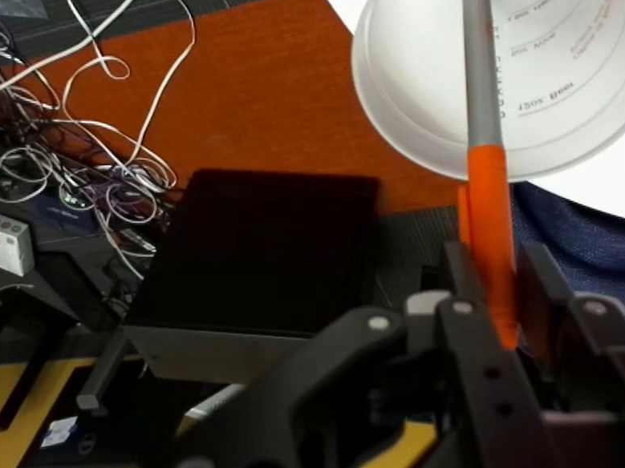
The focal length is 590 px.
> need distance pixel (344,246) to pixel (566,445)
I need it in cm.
about 111.2 cm
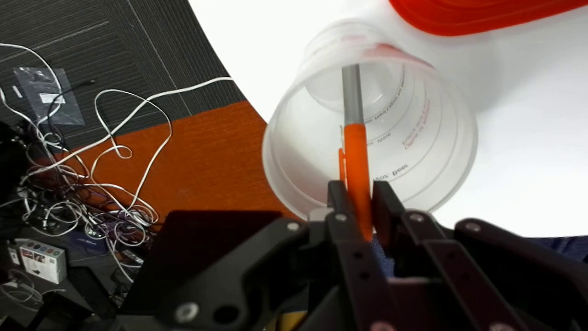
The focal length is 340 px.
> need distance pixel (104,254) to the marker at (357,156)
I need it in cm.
about 153.7 cm
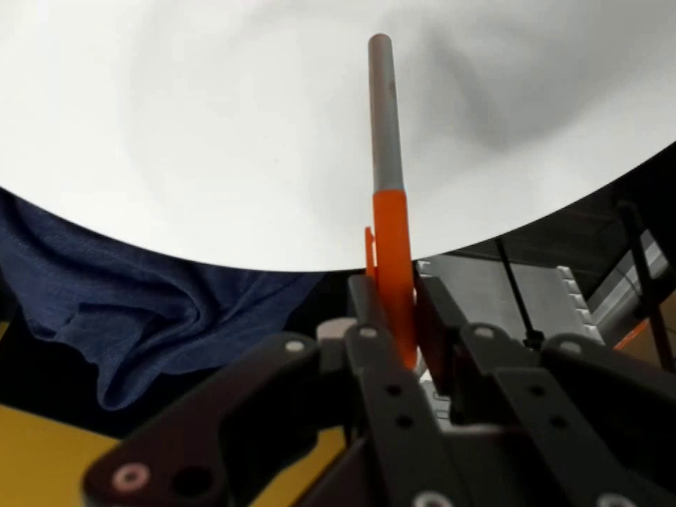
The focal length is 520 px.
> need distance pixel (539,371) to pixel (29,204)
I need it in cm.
about 48.6 cm
